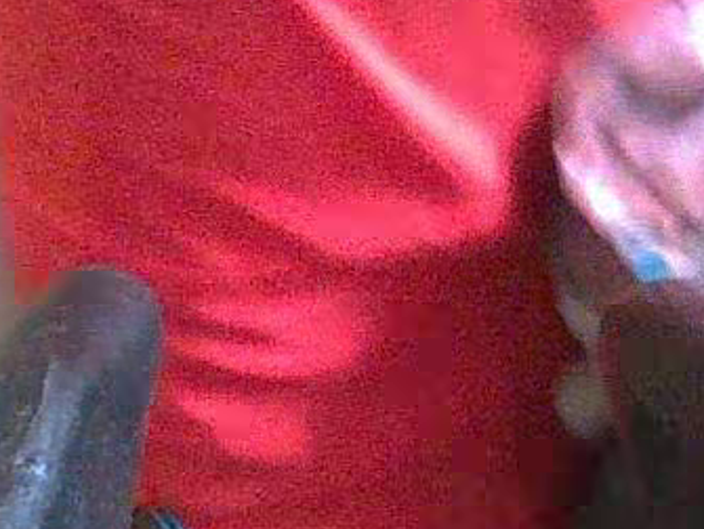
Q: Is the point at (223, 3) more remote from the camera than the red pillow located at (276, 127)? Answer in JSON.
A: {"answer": false}
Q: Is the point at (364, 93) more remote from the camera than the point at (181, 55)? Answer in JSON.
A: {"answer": true}
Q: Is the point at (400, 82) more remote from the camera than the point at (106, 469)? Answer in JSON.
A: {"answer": true}
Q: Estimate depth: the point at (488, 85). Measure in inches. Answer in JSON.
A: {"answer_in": 16.1}
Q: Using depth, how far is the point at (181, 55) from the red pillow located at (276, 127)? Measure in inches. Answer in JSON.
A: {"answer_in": 2.2}
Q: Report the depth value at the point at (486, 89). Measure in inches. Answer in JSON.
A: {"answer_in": 16.2}
